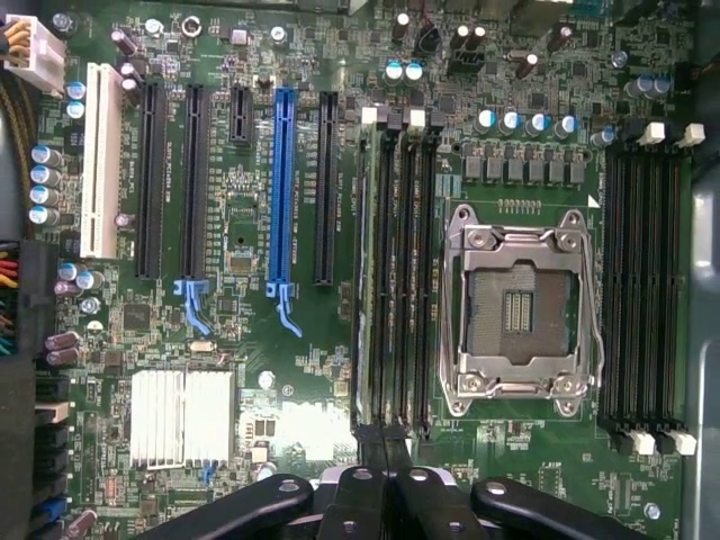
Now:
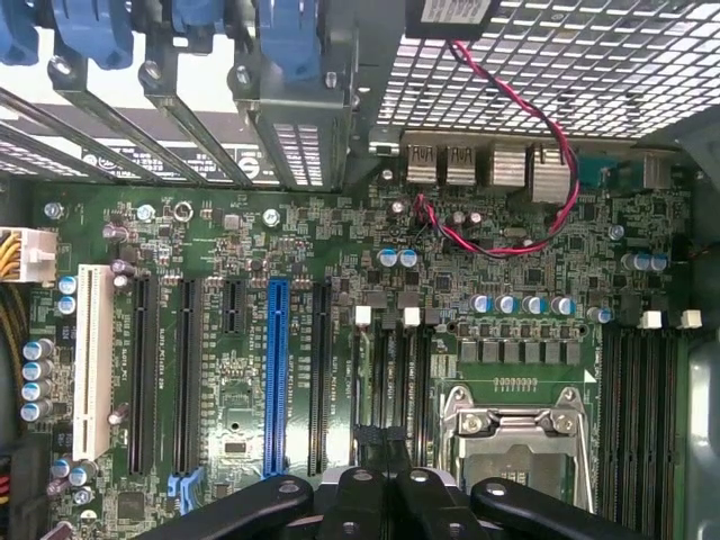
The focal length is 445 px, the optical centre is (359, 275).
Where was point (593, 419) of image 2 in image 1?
[597, 244]
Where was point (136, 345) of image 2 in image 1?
[144, 150]
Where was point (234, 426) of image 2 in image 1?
[240, 241]
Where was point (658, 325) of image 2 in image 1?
[661, 137]
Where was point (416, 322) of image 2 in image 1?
[422, 125]
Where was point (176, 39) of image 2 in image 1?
out of view
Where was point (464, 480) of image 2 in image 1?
[469, 297]
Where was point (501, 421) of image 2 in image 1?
[505, 237]
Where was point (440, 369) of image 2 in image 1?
[445, 189]
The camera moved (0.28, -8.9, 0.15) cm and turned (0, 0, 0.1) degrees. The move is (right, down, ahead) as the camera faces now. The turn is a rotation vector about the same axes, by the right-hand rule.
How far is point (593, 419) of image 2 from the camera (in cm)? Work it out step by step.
In image 1: (597, 244)
Lens distortion: small
With the camera's turn undone = (597, 244) rotated by (0, 0, -0.1) degrees = (597, 244)
Shift in y = 244 - 419 = -175 px
Pixels from centre = 244 - 275 = -31 px
Depth = (focal length * move down - pixels from centre * move ahead) / shift = (445 * (-8.9) - (-31) * 0.15) / (-175) = (-3960.5 - (-4.65)) / (-175) = -3955.85 / (-175) = 22.6 cm
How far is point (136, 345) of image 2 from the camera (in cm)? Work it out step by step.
In image 1: (144, 150)
Lens distortion: small
With the camera's turn undone = (144, 150) rotated by (0, 0, -0.1) degrees = (144, 150)
Shift in y = 150 - 345 = -195 px
Pixels from centre = 150 - 275 = -125 px
Depth = (focal length * move down - pixels from centre * move ahead) / shift = (445 * (-8.9) - (-125) * 0.15) / (-195) = (-3960.5 - (-18.75)) / (-195) = -3941.75 / (-195) = 20.2 cm
